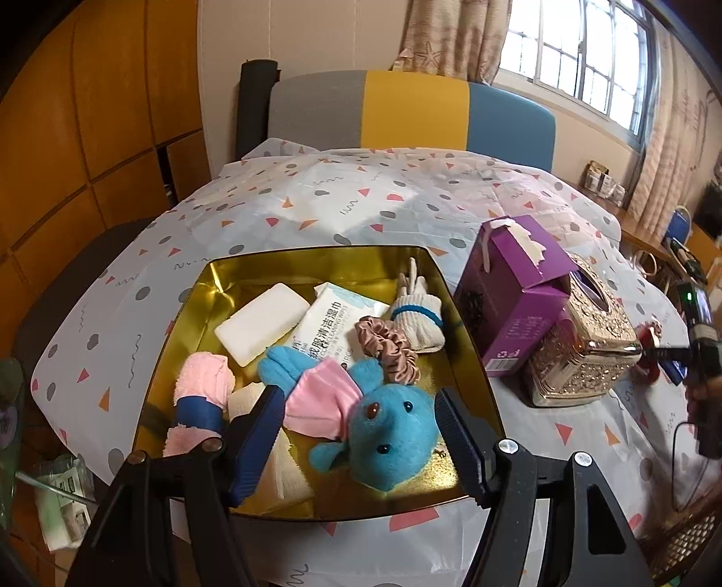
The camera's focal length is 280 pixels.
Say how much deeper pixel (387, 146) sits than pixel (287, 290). 0.554 meters.
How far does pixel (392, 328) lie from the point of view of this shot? 0.241 meters.
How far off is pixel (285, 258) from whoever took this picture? 0.329 meters.
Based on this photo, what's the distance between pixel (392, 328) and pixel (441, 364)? 0.070 meters.
